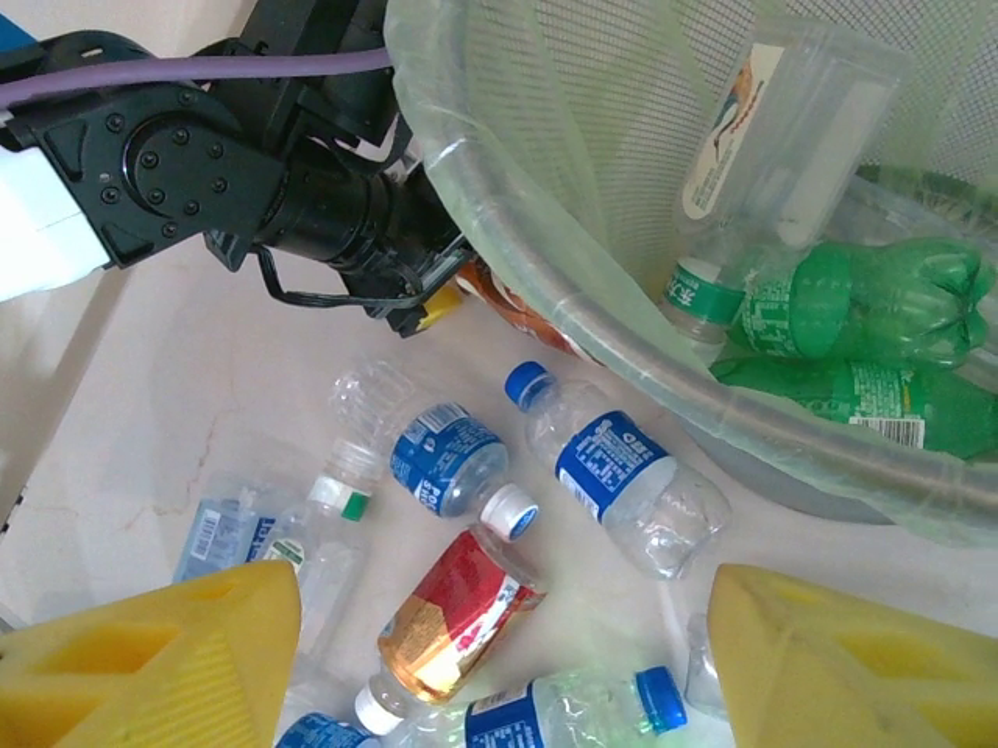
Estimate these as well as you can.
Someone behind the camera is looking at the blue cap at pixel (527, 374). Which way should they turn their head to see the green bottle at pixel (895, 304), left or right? right
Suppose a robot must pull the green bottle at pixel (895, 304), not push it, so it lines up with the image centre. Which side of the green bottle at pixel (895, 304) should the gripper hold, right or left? left
